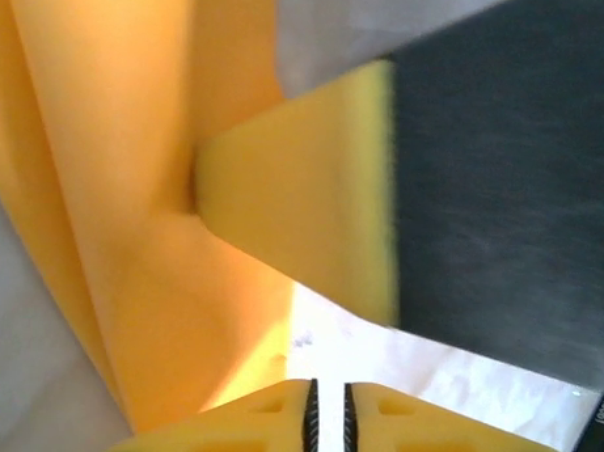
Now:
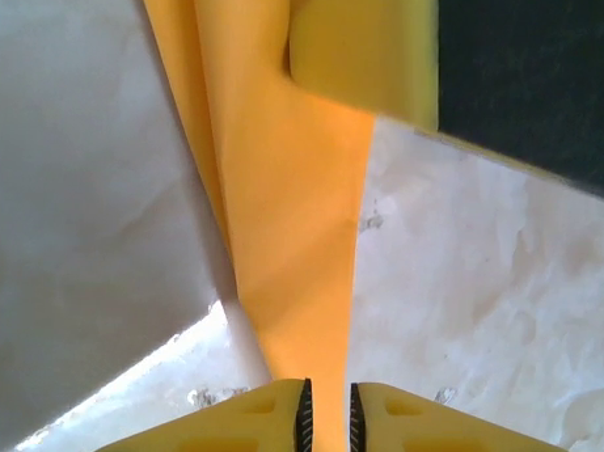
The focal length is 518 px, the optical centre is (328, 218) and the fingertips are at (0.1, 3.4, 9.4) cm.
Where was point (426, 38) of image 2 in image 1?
[380, 217]
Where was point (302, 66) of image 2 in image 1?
[214, 208]
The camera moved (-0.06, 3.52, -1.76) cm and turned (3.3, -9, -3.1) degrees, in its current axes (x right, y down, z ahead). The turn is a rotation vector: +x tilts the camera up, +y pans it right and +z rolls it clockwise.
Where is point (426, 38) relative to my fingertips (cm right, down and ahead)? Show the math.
Same point in image 1: (380, 217)
Lens distortion: small
With the camera's turn undone = (380, 217) rotated by (-3.3, 9, 3.1) degrees = (464, 252)
Shift in y = 252 - 38 = 214 px
Pixels from centre = 252 - 218 = 34 px
Depth = (focal length * move down - pixels from centre * move ahead) / shift = (518 * 3.52 - 34 * (-1.76)) / 214 = (1823.36 - (-59.84)) / 214 = 1883.2 / 214 = 8.8 cm
Right of the camera = (x - centre x) * depth / focal length = (426 - 328) * 8.8 / 518 = 1.7 cm
Down from the camera = (y - centre y) * depth / focal length = (38 - 218) * 8.8 / 518 = -3.1 cm
Offset = (right, down, depth) - fingertips = (1.7, -3.1, 8.8) - (0.1, 3.4, 9.4) = (1.6, -6.5, -0.6) cm
Between the fingers? no
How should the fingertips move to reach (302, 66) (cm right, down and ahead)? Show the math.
Same point in image 1: (214, 208)
Lens distortion: small
With the camera's turn undone = (214, 208) rotated by (-3.3, 9, 3.1) degrees = (297, 234)
Shift in y = 234 - 66 = 168 px
Pixels from centre = 234 - 218 = 16 px
Depth = (focal length * move down - pixels from centre * move ahead) / shift = (518 * 3.52 - 16 * (-1.76)) / 168 = (1823.36 - (-28.16)) / 168 = 1851.52 / 168 = 11.0 cm
Right of the camera = (x - centre x) * depth / focal length = (302 - 328) * 11.0 / 518 = -0.6 cm
Down from the camera = (y - centre y) * depth / focal length = (66 - 218) * 11.0 / 518 = -3.2 cm
Offset = (right, down, depth) - fingertips = (-0.6, -3.2, 11.0) - (0.1, 3.4, 9.4) = (-0.7, -6.6, 1.6) cm
Between the fingers? no
